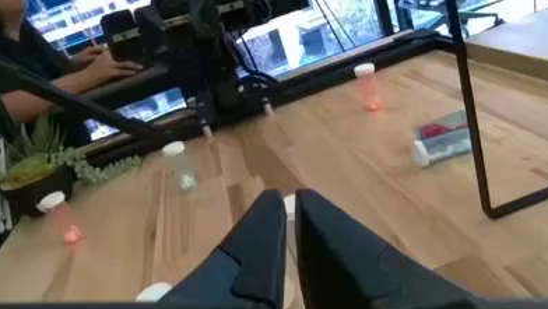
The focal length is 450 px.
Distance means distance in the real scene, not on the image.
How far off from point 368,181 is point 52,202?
1.181 ft

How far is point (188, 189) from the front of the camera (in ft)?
1.91

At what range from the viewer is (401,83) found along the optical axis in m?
0.69

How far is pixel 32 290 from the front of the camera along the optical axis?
0.47 metres

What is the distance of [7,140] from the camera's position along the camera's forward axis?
688mm

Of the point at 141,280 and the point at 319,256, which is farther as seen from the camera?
the point at 141,280

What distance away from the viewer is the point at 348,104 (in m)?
0.68

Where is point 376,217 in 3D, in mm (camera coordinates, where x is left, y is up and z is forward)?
(-92, -56, 417)

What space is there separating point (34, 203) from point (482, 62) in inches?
26.70

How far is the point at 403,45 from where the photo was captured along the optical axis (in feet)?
2.64

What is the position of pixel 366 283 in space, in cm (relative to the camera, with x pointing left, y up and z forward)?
(-1.3, -1.8, 6.4)

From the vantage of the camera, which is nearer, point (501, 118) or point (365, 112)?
point (501, 118)

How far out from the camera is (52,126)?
0.68m

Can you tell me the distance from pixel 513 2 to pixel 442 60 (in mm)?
3343

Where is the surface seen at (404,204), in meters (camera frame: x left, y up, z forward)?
(-0.119, -0.045, 0.422)

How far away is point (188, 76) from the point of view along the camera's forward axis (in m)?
0.73

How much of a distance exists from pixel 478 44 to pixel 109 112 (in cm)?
58.1

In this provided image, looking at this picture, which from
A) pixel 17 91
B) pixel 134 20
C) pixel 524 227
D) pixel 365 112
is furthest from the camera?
pixel 17 91

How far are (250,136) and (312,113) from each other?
100mm

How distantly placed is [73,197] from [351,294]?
0.69 m

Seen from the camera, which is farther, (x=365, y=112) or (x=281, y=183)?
(x=365, y=112)

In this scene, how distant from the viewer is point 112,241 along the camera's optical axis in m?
0.52

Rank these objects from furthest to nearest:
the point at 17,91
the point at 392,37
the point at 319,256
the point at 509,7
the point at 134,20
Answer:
the point at 509,7, the point at 392,37, the point at 17,91, the point at 134,20, the point at 319,256
